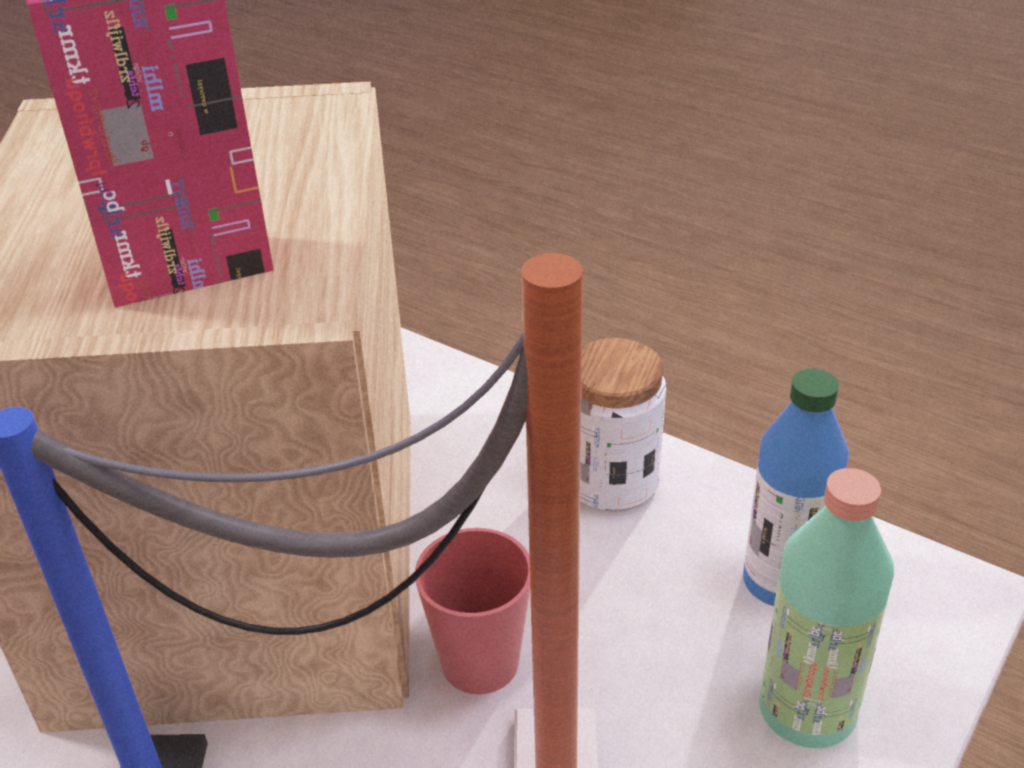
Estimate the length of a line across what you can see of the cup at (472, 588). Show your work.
Actual span ≈ 11.4 cm
Endpoints: (472, 528), (472, 693)
Span in the image = 693 − 528 = 165 px
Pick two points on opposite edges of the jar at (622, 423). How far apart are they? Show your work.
Actual span ≈ 13.6 cm
Endpoints: (622, 509), (623, 339)
Span in the image = √((623 − 622)² + (509 − 339)²) = 170 px
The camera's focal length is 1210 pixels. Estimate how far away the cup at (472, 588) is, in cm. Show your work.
Depth = focal length × actual span / span in the image = 1210 × 11.4 / 165 = 83.6 cm
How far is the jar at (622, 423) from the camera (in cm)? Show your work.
Depth = focal length × actual span / span in the image = 1210 × 13.6 / 170 = 96.8 cm
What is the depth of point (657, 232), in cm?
242.1
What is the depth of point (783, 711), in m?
0.790
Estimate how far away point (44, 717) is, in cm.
81.5
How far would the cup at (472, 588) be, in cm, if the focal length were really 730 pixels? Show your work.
Depth = focal length × actual span / span in the image = 730 × 11.4 / 165 = 50.4 cm
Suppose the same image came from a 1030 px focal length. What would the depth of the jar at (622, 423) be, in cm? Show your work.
Depth = focal length × actual span / span in the image = 1030 × 13.6 / 170 = 82.4 cm
